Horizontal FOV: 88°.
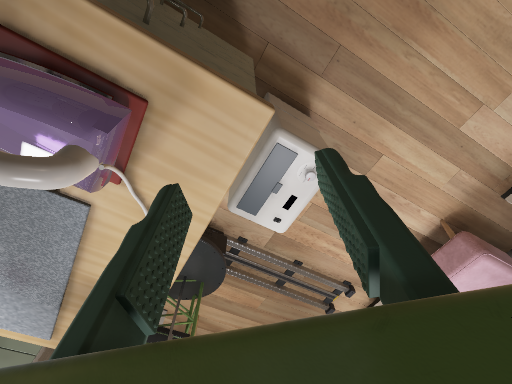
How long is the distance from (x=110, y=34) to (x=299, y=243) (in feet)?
4.980

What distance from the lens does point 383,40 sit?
1.101 m

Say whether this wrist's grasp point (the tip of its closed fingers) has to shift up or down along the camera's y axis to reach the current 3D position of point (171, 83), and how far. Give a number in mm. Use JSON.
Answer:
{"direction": "up", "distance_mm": 130}

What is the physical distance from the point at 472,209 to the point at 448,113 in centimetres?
66.1

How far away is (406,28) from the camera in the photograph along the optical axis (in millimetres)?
1080

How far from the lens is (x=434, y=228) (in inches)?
63.93

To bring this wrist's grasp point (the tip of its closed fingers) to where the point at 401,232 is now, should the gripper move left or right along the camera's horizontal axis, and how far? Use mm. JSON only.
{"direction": "right", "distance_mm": 44}

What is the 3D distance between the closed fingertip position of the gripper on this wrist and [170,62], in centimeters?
25.1

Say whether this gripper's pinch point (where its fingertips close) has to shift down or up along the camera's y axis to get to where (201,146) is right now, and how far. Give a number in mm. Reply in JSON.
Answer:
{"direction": "up", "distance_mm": 58}

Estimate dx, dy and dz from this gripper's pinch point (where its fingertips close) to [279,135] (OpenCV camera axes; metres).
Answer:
(0.071, -0.157, 0.620)

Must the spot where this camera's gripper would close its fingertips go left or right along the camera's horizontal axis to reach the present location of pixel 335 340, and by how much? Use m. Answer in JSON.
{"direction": "right", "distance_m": 0.016}

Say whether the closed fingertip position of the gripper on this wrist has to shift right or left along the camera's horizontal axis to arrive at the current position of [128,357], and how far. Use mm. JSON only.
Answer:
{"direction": "left", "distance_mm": 19}

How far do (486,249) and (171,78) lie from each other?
1604 mm

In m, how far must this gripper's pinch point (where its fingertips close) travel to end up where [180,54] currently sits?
0.250

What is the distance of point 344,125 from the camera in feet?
4.208

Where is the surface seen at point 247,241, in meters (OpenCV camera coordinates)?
(-0.053, 0.308, 1.651)

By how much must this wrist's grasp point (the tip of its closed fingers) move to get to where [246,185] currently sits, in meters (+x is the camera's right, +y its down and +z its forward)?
(-0.027, -0.014, 0.703)

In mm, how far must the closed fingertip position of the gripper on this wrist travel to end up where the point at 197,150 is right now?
253

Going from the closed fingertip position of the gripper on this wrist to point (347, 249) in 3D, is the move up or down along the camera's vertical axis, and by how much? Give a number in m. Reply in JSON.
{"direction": "down", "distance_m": 0.028}

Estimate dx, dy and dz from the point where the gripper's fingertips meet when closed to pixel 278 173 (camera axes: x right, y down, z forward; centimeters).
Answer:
(7.3, -5.0, 67.2)
